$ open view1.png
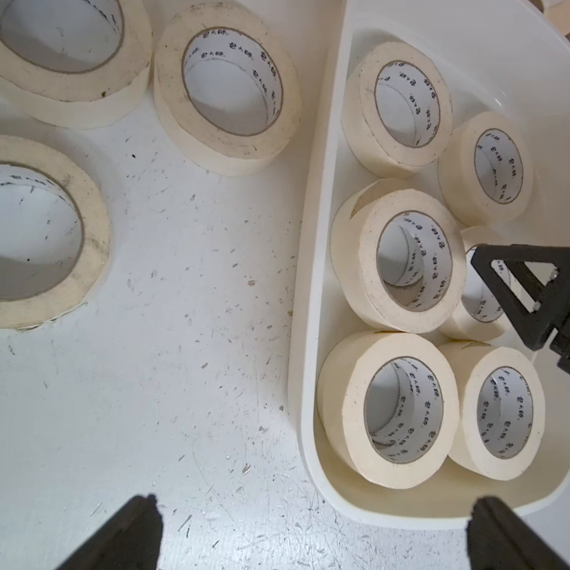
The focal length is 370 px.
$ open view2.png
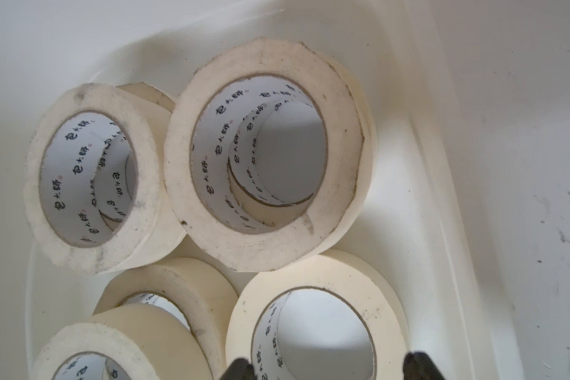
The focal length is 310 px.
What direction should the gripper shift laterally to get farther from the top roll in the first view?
Left.
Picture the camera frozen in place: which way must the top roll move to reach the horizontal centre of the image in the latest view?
Right.
